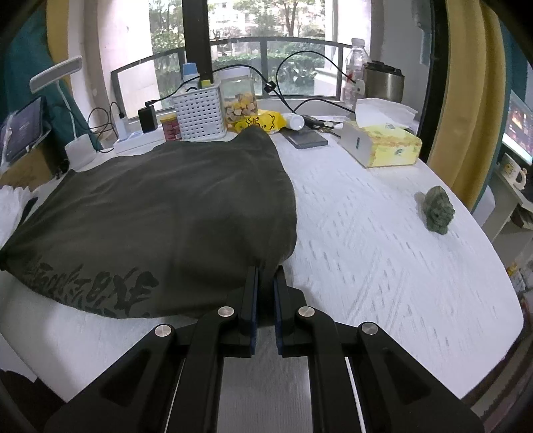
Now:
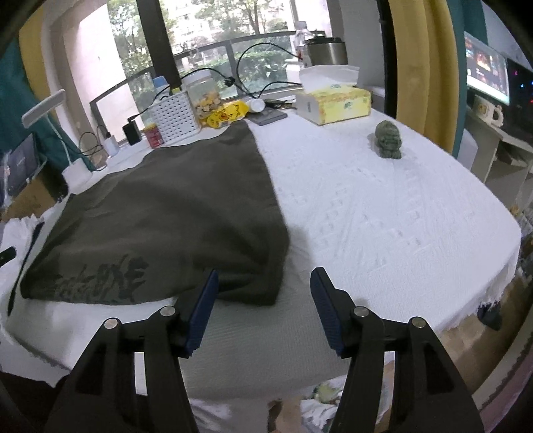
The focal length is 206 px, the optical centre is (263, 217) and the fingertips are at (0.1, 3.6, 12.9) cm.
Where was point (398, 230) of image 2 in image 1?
[434, 329]
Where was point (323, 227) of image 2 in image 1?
[368, 318]
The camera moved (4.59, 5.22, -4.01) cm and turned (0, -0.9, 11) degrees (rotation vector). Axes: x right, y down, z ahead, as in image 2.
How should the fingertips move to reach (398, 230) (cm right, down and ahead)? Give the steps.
Same point in image 1: (434, 329)
Lens distortion: too large to triangulate
Depth by eye ≈ 14.4 cm
Right of the camera ≈ 11.2 cm
Down from the camera ≈ 1.1 cm
Offset = (right, down, depth) - fingertips = (11.2, 1.1, 14.4) - (0.1, 3.6, 12.9) = (11.1, -2.5, 1.5) cm
Would the fingertips close on that exact spot? no
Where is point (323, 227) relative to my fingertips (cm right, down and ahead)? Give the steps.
Same point in image 1: (368, 318)
Lens distortion: too large to triangulate
Depth by eye ≈ 16.7 cm
Right of the camera ≈ 5.0 cm
Down from the camera ≈ 0.9 cm
Offset = (right, down, depth) - fingertips = (5.0, 0.9, 16.7) - (0.1, 3.6, 12.9) = (4.9, -2.7, 3.8) cm
Would the fingertips close on that exact spot? no
